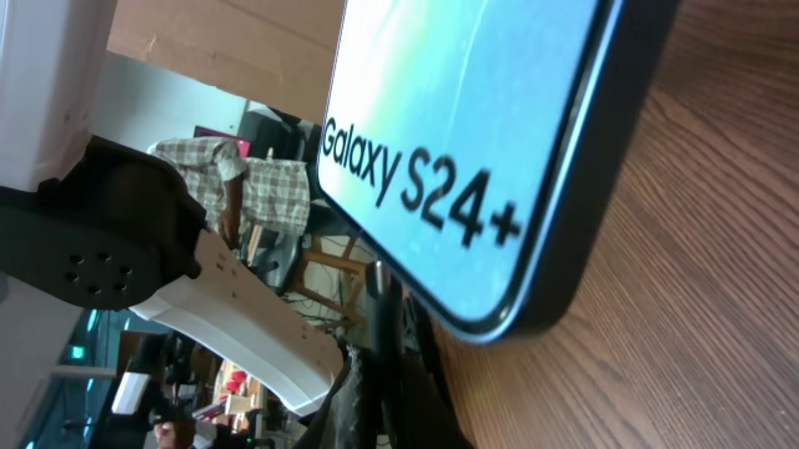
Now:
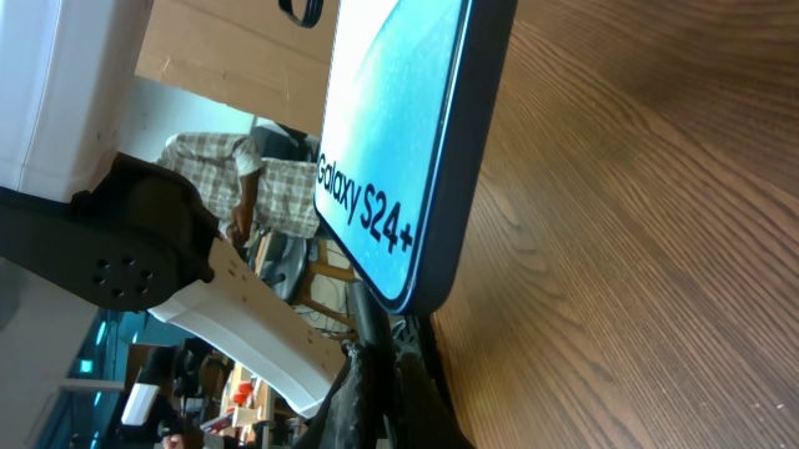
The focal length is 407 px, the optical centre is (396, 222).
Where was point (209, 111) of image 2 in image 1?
[198, 95]
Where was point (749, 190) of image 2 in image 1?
[777, 182]
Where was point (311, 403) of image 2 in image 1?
[305, 401]
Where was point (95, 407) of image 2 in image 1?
[88, 393]
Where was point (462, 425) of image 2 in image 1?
[461, 422]
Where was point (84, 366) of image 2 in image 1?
[75, 352]
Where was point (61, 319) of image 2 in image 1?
[51, 306]
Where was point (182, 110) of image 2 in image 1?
[170, 93]
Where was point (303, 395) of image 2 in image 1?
[297, 393]
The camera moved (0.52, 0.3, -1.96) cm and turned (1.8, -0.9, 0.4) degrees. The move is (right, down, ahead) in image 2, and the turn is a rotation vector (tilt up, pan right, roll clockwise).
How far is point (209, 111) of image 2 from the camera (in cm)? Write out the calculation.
In image 1: (198, 95)
Lens distortion: small
Without the rotation = (198, 95) rotated by (-1.8, 0.9, -0.4) degrees = (207, 111)
Disparity in x = 207 - 209 = -2 px, too small to triangulate
Depth by eye ≈ 355.5 cm
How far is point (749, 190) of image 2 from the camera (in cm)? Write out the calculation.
In image 1: (777, 182)
Lens distortion: small
Without the rotation = (777, 182) rotated by (-1.8, 0.9, -0.4) degrees = (788, 192)
Disparity in x = 788 - 749 = 39 px
Pixels from centre = 788 - 396 = 392 px
Depth = (focal length * move right - pixels from centre * move ahead) / disparity = (407 * 0.52 - 392 * (-1.96)) / 39 = (211.64 - (-768.32)) / 39 = 979.96 / 39 = 25.1 cm
